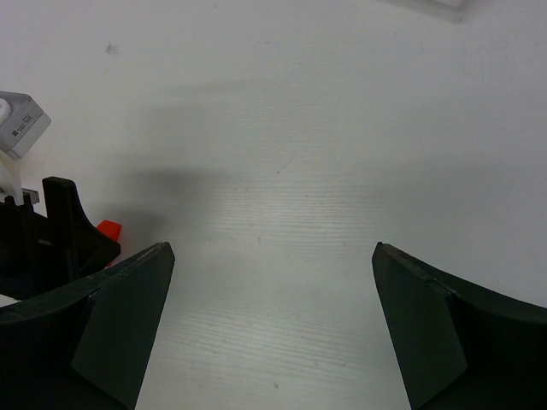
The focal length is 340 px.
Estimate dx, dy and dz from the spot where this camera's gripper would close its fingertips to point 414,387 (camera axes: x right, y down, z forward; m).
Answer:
(0.045, 0.037, -0.045)

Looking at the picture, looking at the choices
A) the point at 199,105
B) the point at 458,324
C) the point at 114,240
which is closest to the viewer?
the point at 458,324

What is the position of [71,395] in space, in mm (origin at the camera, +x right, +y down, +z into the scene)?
(-46, 45, 78)

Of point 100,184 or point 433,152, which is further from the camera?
point 100,184

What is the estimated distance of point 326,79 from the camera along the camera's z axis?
0.33m

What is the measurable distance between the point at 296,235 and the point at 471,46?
0.755ft

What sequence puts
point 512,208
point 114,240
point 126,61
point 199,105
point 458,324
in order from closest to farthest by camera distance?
point 458,324 < point 512,208 < point 114,240 < point 199,105 < point 126,61

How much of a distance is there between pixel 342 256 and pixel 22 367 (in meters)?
0.26

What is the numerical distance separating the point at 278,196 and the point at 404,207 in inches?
4.49

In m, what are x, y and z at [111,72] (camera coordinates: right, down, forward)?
(-0.192, -0.159, 0.404)

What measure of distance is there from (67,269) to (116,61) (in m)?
0.26

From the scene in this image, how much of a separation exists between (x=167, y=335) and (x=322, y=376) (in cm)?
15.5

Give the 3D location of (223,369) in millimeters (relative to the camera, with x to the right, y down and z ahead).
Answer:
(-44, 155, 312)

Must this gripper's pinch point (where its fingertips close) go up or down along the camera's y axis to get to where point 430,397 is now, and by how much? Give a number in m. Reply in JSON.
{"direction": "down", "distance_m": 0.034}

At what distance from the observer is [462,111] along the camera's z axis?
0.951 feet

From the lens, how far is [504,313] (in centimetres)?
6.8

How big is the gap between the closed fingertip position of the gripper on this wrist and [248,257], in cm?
17.7

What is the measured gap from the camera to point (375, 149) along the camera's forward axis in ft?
1.00

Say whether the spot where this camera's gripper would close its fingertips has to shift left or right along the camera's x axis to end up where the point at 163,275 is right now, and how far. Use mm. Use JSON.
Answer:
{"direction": "left", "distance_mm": 44}

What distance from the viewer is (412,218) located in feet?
0.94

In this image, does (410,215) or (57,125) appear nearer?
(410,215)

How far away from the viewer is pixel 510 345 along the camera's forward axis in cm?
6.2

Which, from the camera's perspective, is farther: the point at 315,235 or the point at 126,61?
the point at 126,61

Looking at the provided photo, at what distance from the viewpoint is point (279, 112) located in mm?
336

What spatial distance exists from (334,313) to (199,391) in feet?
0.49

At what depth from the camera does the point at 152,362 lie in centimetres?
33.3

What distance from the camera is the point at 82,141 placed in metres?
0.40
